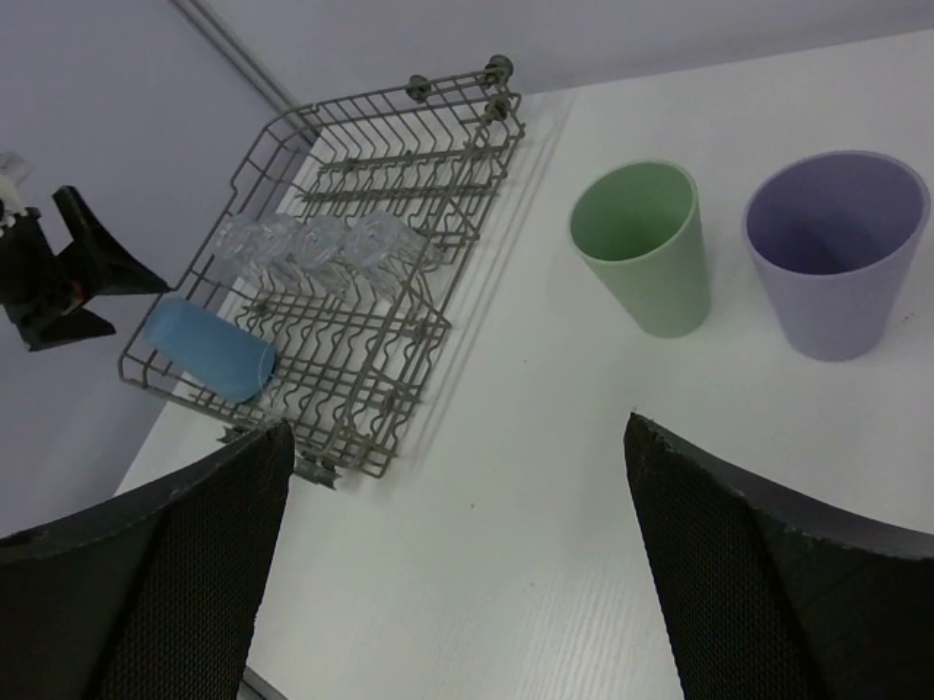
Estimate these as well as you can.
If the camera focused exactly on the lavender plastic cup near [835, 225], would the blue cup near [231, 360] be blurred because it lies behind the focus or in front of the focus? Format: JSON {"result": "behind the focus"}
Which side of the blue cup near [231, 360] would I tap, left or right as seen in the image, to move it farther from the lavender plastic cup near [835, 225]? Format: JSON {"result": "right"}
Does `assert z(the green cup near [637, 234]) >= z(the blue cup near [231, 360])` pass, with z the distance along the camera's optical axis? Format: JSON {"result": "no"}
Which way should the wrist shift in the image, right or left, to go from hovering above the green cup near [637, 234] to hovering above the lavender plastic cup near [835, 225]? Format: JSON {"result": "right"}
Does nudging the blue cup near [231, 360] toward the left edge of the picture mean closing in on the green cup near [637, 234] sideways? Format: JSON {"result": "no"}
